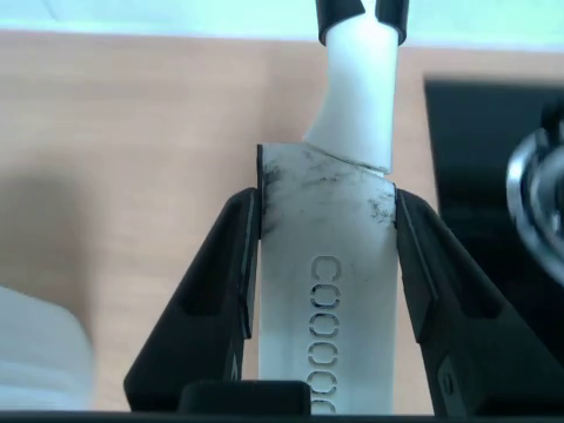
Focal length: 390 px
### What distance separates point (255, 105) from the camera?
Depth: 501 millimetres.

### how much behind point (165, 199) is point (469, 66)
Depth difference is 93 millimetres.

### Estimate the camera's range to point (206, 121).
I'd estimate 492 millimetres.

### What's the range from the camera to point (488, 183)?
Somewhere near 435 millimetres.

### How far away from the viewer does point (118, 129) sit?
About 495 millimetres.

